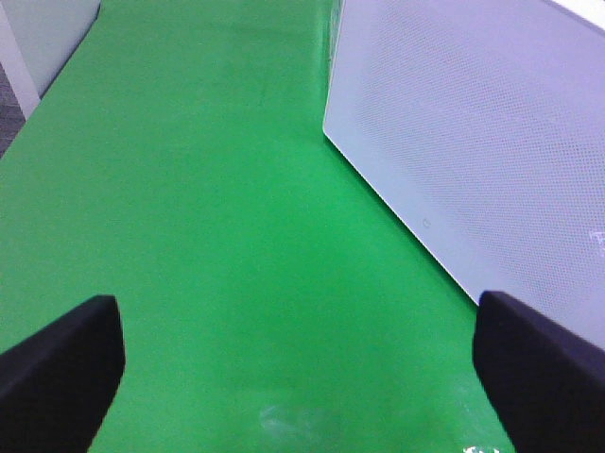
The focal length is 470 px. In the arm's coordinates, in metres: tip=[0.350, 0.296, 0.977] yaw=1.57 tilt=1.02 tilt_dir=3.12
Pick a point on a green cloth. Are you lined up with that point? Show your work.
Green cloth: pixel (175, 183)
Where the gripper would land if lowered vertically: below the image
Offset right in the image ≈ -0.116 m
Offset up in the image ≈ 0.268 m
Image right, in the arm's axes = (cos(yaw), sin(yaw)) = (cos(1.57), sin(1.57)) = (0.001, 1.000)
Image up, in the arm's axes = (-sin(yaw), cos(yaw)) = (-1.000, 0.001)
Move = offset right × image right + offset up × image up = -0.116 × (0.001, 1.000) + 0.268 × (-1.000, 0.001) = (-0.268, -0.116) m
Goal = tip + move = (0.350, 0.296) + (-0.268, -0.116) = (0.082, 0.180) m
Distance to move = √((-0.268)² + (-0.116)²) = 0.292 m
Lined up (within 0.02 m)? 0.292 ≥ 0.02, so no
